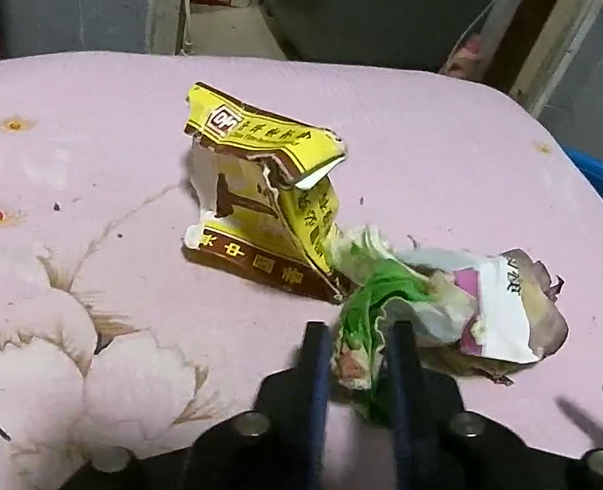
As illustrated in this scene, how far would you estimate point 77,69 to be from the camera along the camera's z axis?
20.0cm

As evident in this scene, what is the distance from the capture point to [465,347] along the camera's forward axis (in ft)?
0.39

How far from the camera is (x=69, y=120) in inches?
6.94

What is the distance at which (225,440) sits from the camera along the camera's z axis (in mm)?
77

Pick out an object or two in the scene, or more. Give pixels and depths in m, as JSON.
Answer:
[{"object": "green wrapper", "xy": [368, 314], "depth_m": 0.120}]

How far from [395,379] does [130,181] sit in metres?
0.12

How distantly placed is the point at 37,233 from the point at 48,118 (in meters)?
0.06

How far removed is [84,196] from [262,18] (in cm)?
138.4

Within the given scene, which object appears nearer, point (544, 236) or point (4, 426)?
point (4, 426)

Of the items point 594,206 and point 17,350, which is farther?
point 594,206

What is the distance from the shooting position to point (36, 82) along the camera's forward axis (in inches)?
7.25

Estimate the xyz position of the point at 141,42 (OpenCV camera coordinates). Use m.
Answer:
(-0.231, -0.278, 0.571)

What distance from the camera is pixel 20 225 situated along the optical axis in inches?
5.54

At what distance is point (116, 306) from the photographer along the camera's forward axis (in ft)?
0.44

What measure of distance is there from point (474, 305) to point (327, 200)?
0.05 metres

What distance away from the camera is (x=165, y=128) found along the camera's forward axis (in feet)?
0.62

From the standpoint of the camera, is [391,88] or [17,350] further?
[391,88]

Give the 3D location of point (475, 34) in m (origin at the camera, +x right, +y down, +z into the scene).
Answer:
(0.449, -0.554, 1.054)
